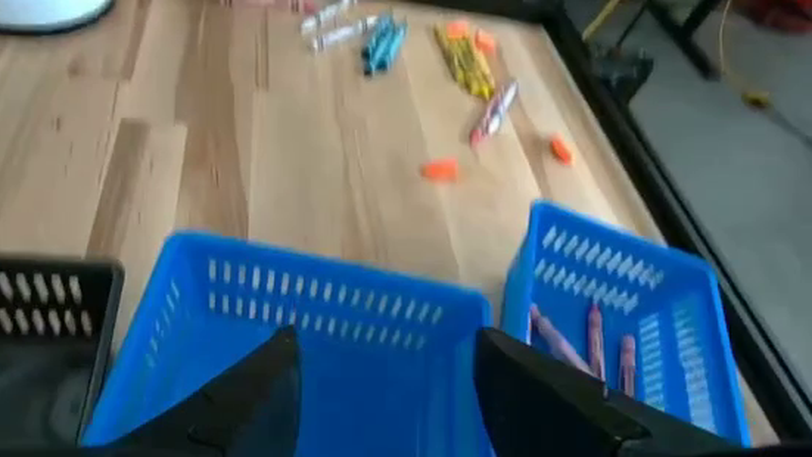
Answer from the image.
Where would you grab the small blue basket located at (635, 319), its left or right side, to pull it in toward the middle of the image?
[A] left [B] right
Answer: [A]
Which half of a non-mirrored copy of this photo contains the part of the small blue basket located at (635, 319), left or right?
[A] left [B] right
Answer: [B]
